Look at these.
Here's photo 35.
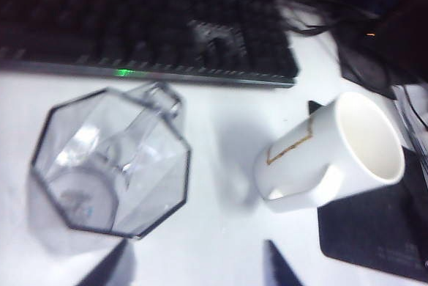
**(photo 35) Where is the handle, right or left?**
Right

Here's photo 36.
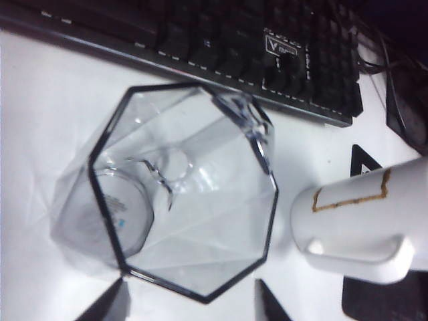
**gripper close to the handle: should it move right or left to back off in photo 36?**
Left

